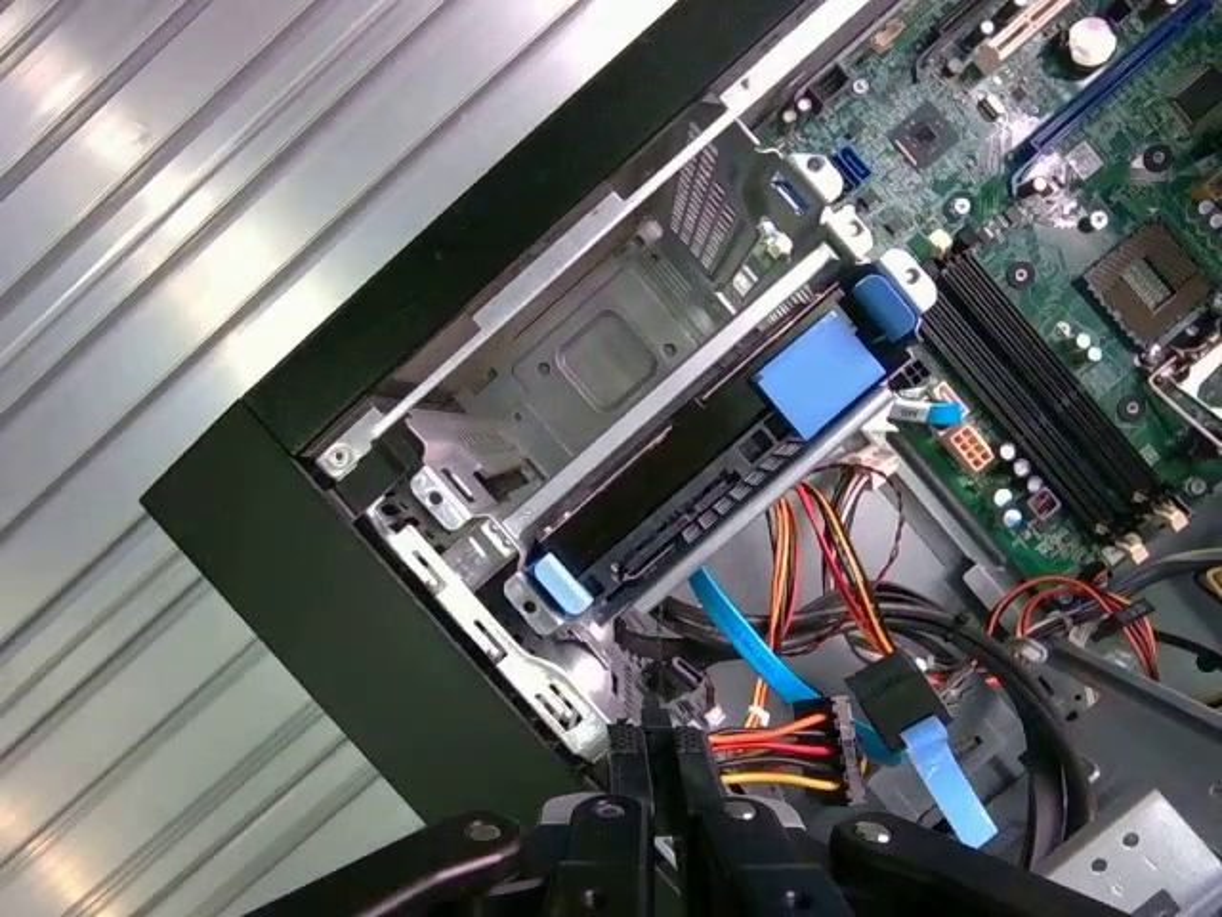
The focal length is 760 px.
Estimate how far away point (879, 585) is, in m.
0.302
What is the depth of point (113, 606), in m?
0.355
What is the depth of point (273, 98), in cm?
34.0
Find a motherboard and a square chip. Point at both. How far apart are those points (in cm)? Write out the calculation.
Motherboard: at (1024, 142), depth ≈ 31.5 cm
Square chip: at (927, 134), depth ≈ 31.5 cm
Difference in the image plane ≈ 4.2 cm
Depth difference = 31.5 - 31.5 = 0.0 cm
Distance = √(difference in the image plane² + depth difference²) = √(4.2² + 0.0²) = 4.2 cm
